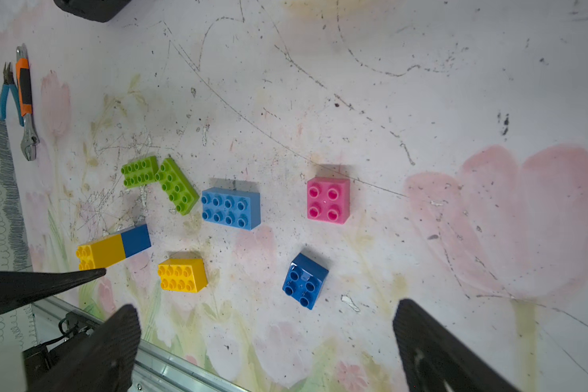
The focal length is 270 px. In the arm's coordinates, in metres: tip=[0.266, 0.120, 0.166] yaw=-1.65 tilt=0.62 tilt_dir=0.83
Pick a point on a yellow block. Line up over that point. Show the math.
Yellow block: at (181, 272)
Going straight down, the gripper lands at: (354, 212)
Gap right in the image ≈ -0.201 m
Gap up in the image ≈ -0.095 m
Image right, in the arm's axes = (cos(yaw), sin(yaw)) = (cos(-1.65), sin(-1.65)) = (-0.079, -0.997)
Image up, in the arm's axes = (-sin(yaw), cos(yaw)) = (0.997, -0.079)
Move = gap right * image right + gap up * image up = -0.201 * (-0.079, -0.997) + (-0.095) * (0.997, -0.079) = (-0.079, 0.208) m
Goal = tip + move = (0.266, 0.120) + (-0.079, 0.208) = (0.187, 0.328) m
Distance to move = sqrt((-0.079)^2 + 0.208^2) = 0.222 m
Lined up before moving (within 0.02 m)? 0.222 >= 0.02, so no
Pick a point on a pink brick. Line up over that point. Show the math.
Pink brick: at (326, 189)
Going straight down, the gripper lands at: (354, 212)
Gap right in the image ≈ -0.020 m
Gap up in the image ≈ 0.021 m
Image right, in the arm's axes = (cos(yaw), sin(yaw)) = (cos(-1.65), sin(-1.65)) = (-0.079, -0.997)
Image up, in the arm's axes = (-sin(yaw), cos(yaw)) = (0.997, -0.079)
Move = gap right * image right + gap up * image up = -0.020 * (-0.079, -0.997) + 0.021 * (0.997, -0.079) = (0.023, 0.018) m
Goal = tip + move = (0.266, 0.120) + (0.023, 0.018) = (0.289, 0.138) m
Distance to move = sqrt(0.023^2 + 0.018^2) = 0.029 m
Lined up before moving (within 0.02 m)? 0.029 >= 0.02, so no
